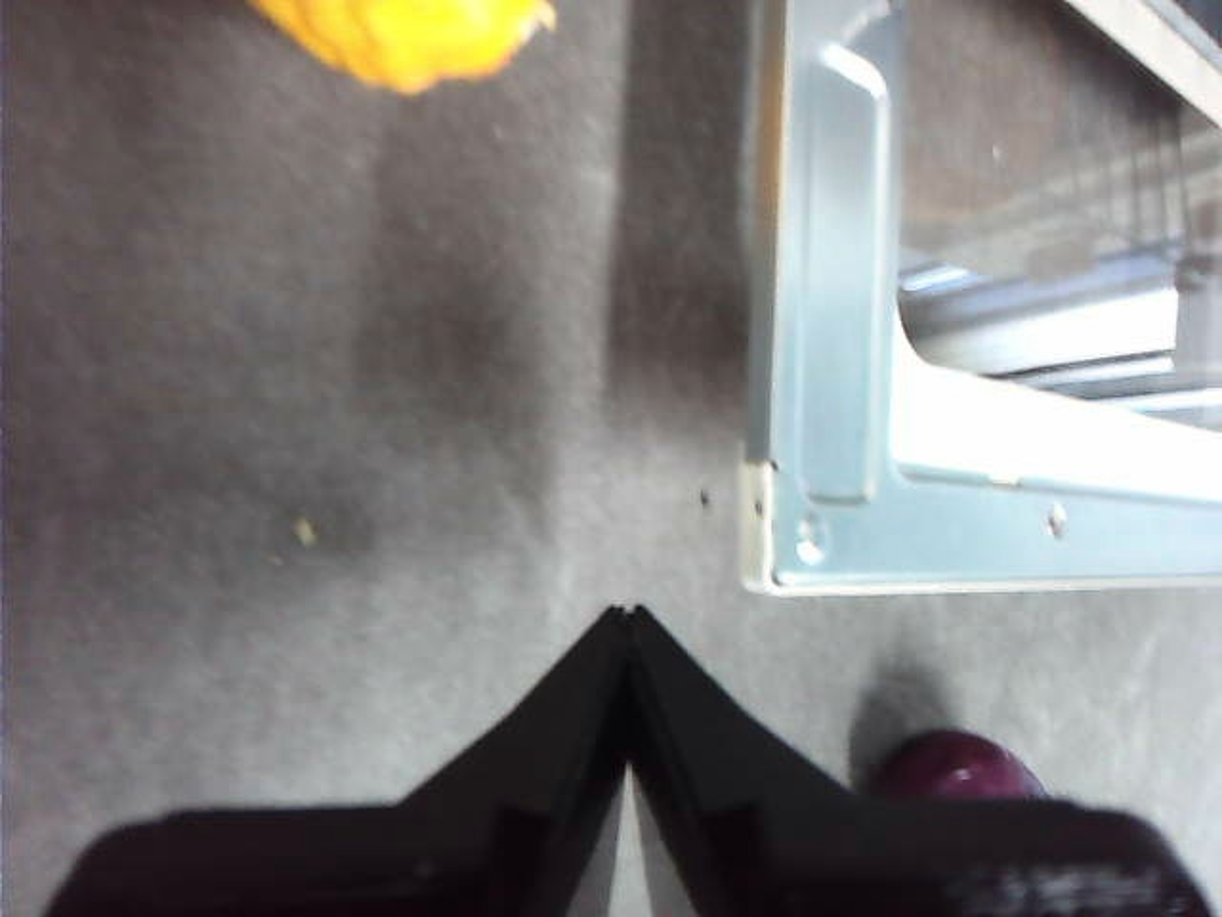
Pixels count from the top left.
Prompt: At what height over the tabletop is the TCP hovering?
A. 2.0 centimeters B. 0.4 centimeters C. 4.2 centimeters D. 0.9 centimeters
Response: C. 4.2 centimeters

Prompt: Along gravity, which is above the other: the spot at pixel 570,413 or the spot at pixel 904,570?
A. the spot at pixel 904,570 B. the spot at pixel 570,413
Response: A. the spot at pixel 904,570

